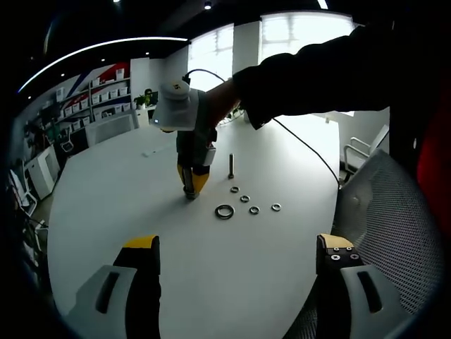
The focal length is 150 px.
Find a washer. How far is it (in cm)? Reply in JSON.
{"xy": [224, 217], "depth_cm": 26.2}
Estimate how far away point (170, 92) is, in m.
0.160
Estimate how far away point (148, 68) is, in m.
3.717
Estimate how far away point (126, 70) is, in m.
3.059
